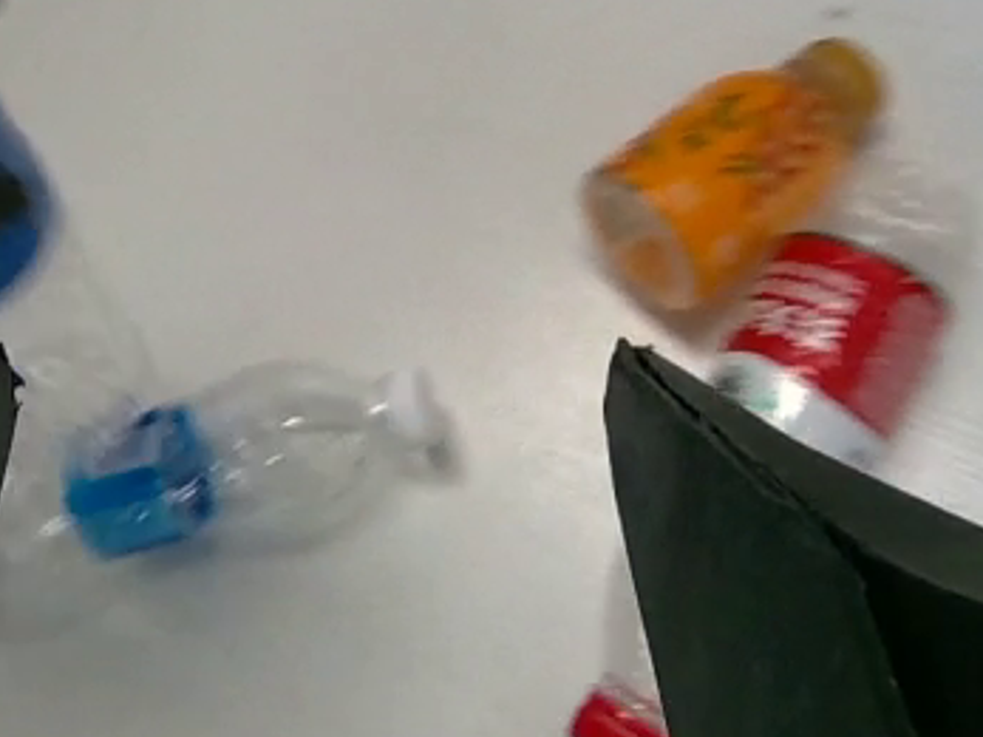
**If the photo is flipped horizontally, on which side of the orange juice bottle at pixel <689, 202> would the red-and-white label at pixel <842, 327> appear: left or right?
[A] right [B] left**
B

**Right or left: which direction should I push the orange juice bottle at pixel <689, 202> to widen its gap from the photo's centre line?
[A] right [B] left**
A

